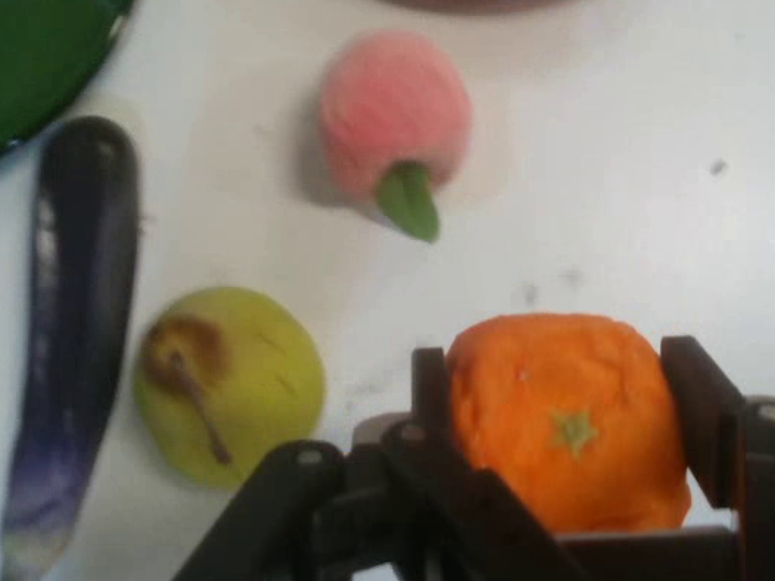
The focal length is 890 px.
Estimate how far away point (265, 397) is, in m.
0.323
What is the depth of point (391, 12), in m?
0.420
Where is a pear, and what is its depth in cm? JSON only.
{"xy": [230, 384], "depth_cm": 32.0}
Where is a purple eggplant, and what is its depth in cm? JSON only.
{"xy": [69, 327], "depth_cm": 36.4}
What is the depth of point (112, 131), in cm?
38.5
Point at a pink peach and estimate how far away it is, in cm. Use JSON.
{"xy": [394, 118], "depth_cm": 35.5}
